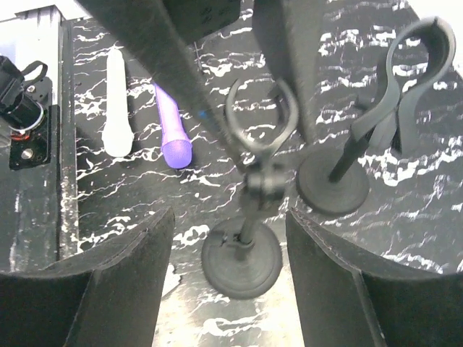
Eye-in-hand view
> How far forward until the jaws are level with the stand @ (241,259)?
9.2 centimetres.
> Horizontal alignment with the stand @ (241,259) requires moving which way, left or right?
Right.
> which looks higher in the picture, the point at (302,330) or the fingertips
The fingertips.
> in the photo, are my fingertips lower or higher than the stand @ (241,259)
Higher.
